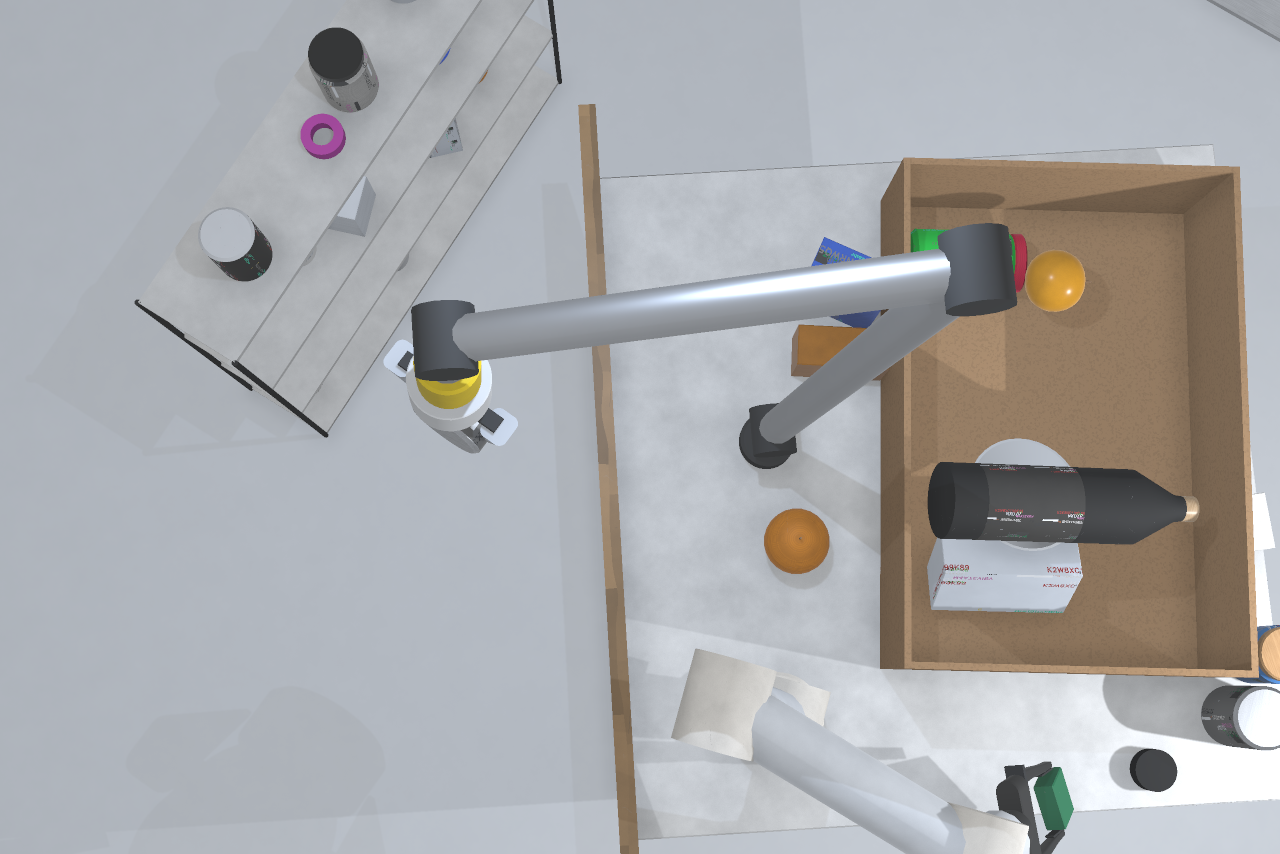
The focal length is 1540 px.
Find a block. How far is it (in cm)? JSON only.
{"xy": [1054, 799], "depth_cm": 177.2}
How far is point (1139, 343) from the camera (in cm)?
196.9
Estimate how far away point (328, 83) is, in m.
2.049
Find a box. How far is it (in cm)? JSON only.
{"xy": [1002, 576], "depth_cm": 181.5}
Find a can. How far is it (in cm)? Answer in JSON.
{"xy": [1243, 716], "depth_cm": 179.0}
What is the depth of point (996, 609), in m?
1.884
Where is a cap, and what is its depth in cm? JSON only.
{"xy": [1153, 770], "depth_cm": 186.5}
